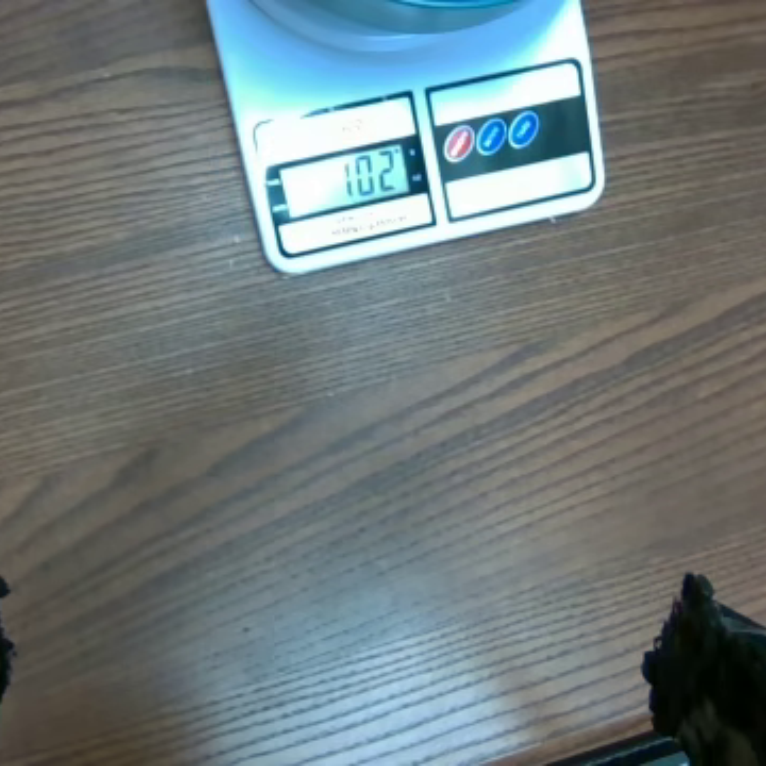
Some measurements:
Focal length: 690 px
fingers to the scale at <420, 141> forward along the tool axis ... 9.3in
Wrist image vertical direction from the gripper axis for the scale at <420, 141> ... up
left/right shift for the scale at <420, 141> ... 1.3in to the right
